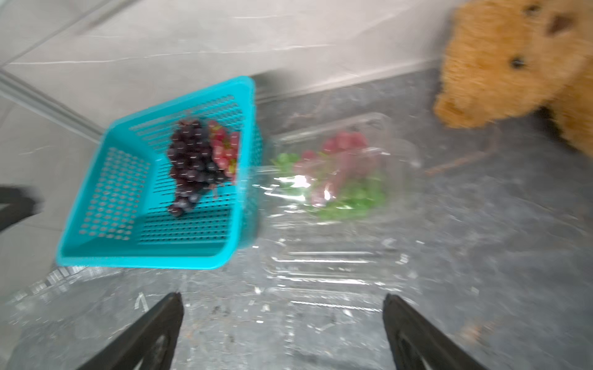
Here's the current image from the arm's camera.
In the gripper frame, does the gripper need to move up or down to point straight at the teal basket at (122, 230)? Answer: Down
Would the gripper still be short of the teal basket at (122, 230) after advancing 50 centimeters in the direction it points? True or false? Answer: False
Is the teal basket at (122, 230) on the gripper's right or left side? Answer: left
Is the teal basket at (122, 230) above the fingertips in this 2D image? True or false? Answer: True
